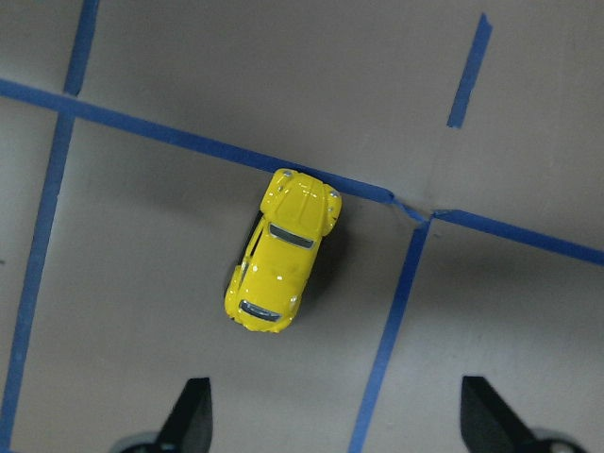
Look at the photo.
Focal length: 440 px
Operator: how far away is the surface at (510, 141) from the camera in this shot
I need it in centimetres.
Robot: About 29.6 centimetres.
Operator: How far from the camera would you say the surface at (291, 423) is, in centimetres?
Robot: Estimated at 31.4 centimetres.
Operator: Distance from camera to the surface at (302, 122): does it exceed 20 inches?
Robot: nope
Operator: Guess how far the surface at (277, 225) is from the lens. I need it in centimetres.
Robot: Roughly 26.1 centimetres.
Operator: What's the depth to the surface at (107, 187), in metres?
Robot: 0.280 metres, roughly.
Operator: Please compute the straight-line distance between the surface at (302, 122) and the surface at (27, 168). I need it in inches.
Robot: roughly 6.9 inches
